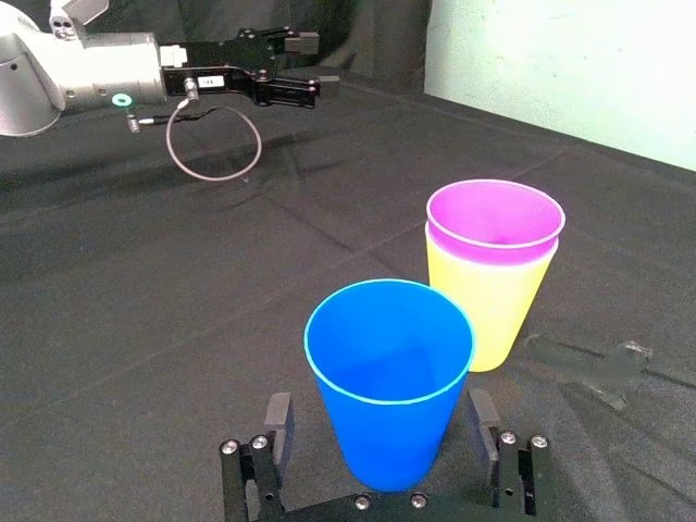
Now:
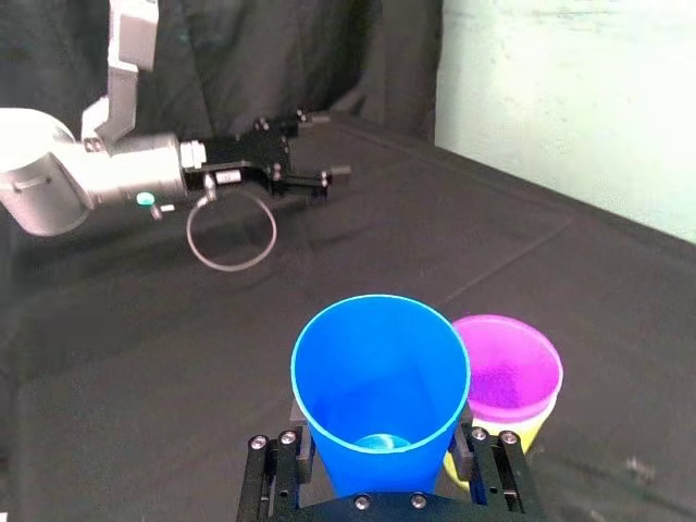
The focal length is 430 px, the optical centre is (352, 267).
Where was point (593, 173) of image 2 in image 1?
[582, 129]
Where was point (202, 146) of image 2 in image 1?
[183, 49]
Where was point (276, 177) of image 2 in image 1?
[262, 80]
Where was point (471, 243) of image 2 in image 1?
[462, 169]
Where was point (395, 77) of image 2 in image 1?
[384, 34]
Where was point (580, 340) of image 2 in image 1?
[575, 247]
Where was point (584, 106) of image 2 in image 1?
[575, 59]
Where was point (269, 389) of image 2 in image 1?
[252, 291]
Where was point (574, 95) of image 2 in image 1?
[565, 48]
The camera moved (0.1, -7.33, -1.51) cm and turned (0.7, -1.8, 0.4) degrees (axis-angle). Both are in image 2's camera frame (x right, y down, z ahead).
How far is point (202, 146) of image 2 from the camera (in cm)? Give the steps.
Match in image 1: (183, 49)
Lens distortion: small
With the camera's turn undone = (183, 49) rotated by (-0.7, 1.8, -0.4) degrees = (198, 59)
Disparity in y = 59 - 146 = -87 px
Pixels from centre = 59 - 267 = -208 px
Depth = (focal length · move down - pixels from centre · move ahead) / disparity = (430 · (-7.33) - (-208) · (-1.51)) / (-87) = (-3151.9 - 314.08) / (-87) = -3465.98 / (-87) = 39.8 cm
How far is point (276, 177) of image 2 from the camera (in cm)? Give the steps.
Match in image 1: (262, 80)
Lens distortion: small
With the camera's turn undone = (262, 80) rotated by (-0.7, 1.8, -0.4) degrees = (275, 88)
Disparity in y = 88 - 177 = -89 px
Pixels from centre = 88 - 267 = -179 px
Depth = (focal length · move down - pixels from centre · move ahead) / disparity = (430 · (-7.33) - (-179) · (-1.51)) / (-89) = (-3151.9 - 270.29) / (-89) = -3422.19 / (-89) = 38.5 cm
